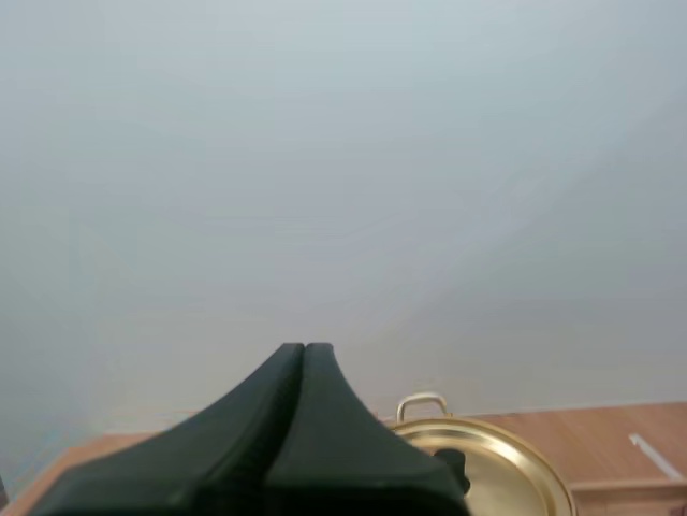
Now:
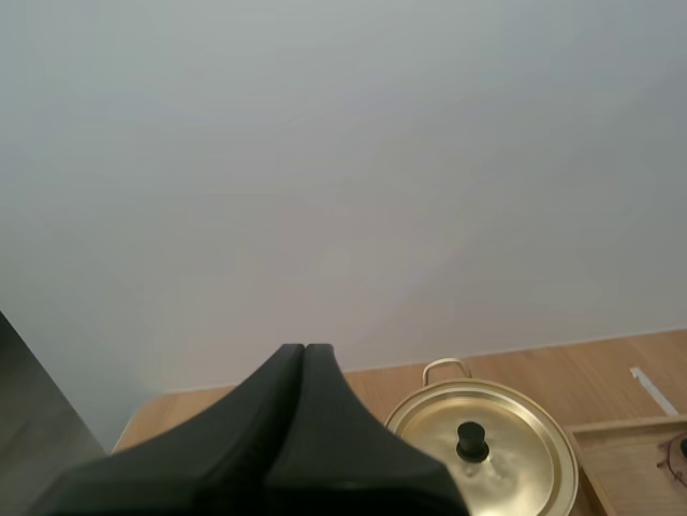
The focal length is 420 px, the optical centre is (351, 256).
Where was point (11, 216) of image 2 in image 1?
out of view
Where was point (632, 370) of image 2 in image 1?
[632, 437]
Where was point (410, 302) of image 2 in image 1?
[389, 343]
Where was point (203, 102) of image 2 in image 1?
[204, 111]
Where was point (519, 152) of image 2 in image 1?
[502, 188]
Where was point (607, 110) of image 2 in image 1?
[584, 156]
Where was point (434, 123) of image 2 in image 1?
[421, 152]
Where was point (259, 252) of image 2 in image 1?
[236, 270]
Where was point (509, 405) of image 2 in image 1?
[494, 446]
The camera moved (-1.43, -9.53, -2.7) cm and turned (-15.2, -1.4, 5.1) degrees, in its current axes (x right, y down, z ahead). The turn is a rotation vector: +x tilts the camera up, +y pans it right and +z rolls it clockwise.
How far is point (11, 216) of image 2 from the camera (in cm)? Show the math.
Match in image 1: out of view, so can't triangulate
Estimated depth ≈ 47.1 cm
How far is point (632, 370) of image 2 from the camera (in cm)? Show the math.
Match in image 1: (632, 437)
Lens distortion: small
With the camera's turn undone = (632, 437) rotated by (15.2, 1.4, -5.1) degrees = (637, 294)
Shift in y = 294 - 370 = -76 px
Pixels from centre = 294 - 256 = 38 px
Depth = (focal length * move down - pixels from centre * move ahead) / shift = (420 * (-9.53) - 38 * (-2.7)) / (-76) = (-4002.6 - (-102.6)) / (-76) = -3900 / (-76) = 51.3 cm
